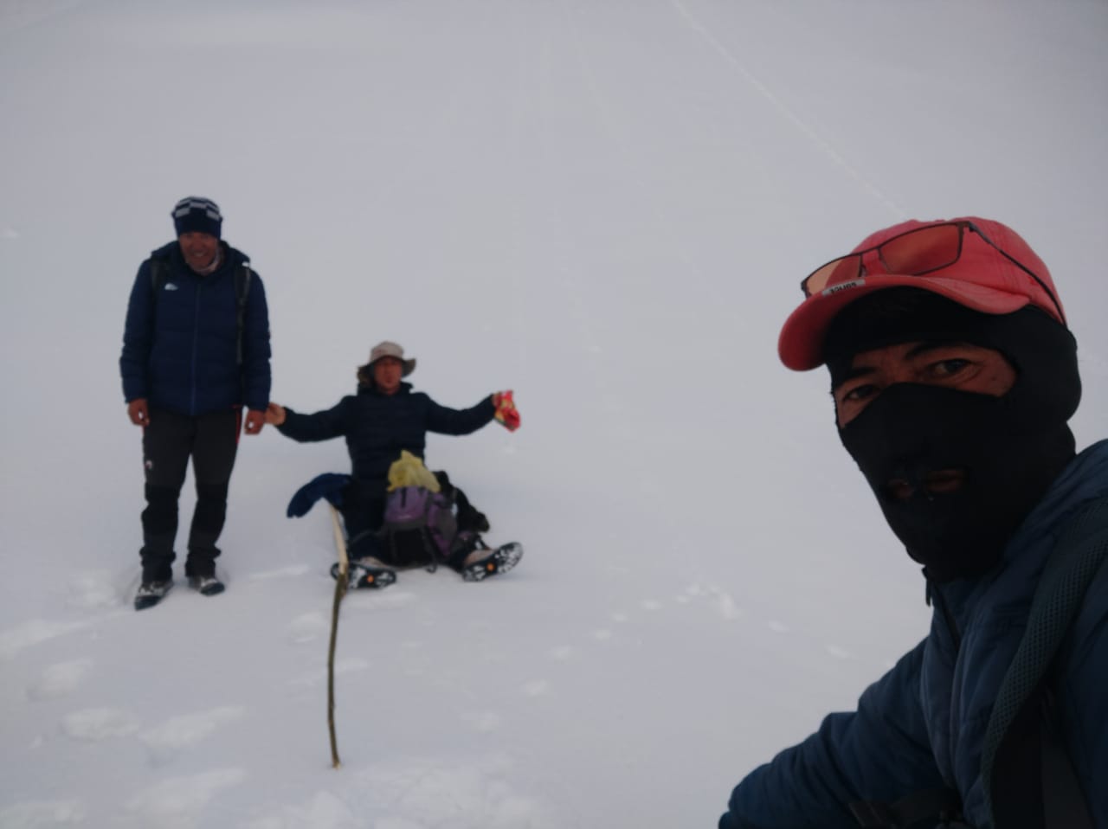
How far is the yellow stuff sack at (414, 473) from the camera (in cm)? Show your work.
Edges: (387, 486), (440, 486)
Actual size ≈ 28.6 cm
Size in pixels = 440 - 387 = 53 px
Focal length ≈ 850 px
Depth = focal length · actual size / size in pixels = 850 · 28.6 / 53 = 458.7 cm
